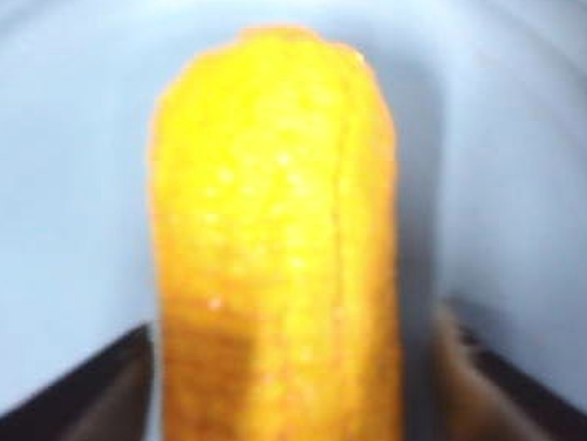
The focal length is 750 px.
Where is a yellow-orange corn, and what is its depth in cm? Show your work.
Pixel: (274, 130)
Edges: (161, 320), (395, 310)
Size in the image = sqrt((395 - 161)**2 + (320 - 310)**2) = 234 px
True size ~ 3.6 cm
Distance from the camera = focal length * true size / size in the image = 750 * 3.6 / 234 = 11.5 cm
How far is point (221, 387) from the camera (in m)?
0.106
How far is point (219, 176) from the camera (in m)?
0.113
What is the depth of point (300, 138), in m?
0.112
